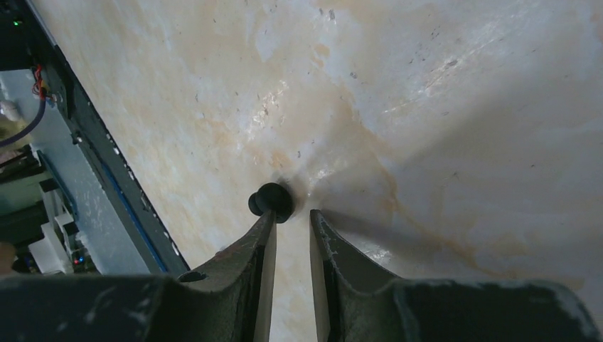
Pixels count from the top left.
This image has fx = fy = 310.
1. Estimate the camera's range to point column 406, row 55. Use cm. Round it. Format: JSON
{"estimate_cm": 10}
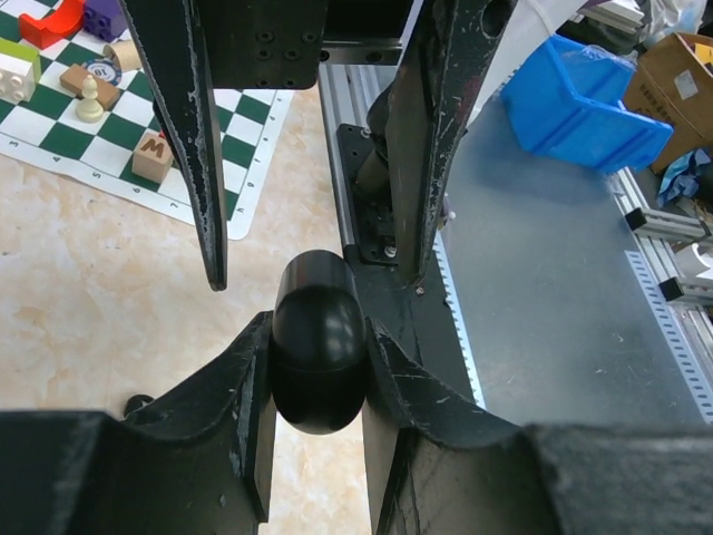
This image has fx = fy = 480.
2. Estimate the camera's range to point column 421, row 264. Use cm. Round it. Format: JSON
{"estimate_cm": 16}
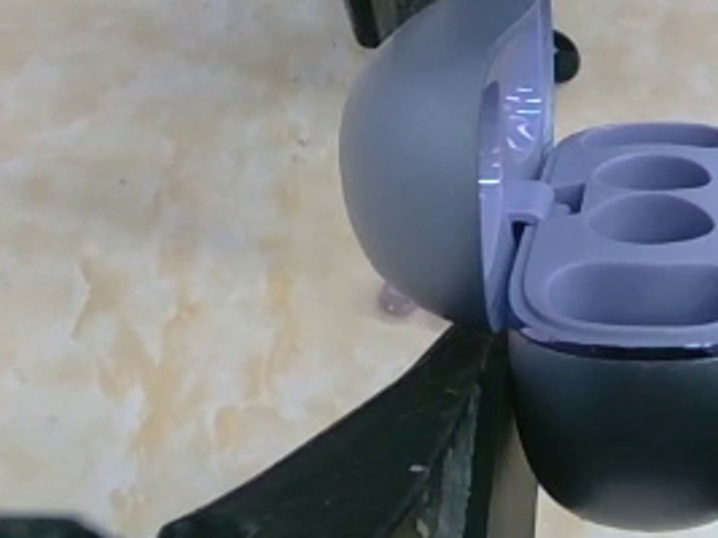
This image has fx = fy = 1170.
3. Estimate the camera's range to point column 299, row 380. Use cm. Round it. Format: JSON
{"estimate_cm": 39}
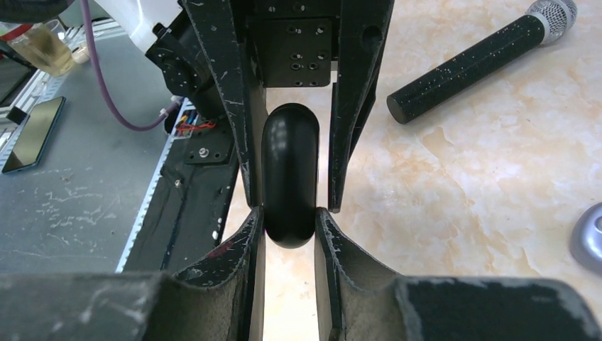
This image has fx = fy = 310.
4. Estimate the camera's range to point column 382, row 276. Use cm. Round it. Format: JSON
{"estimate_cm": 7}
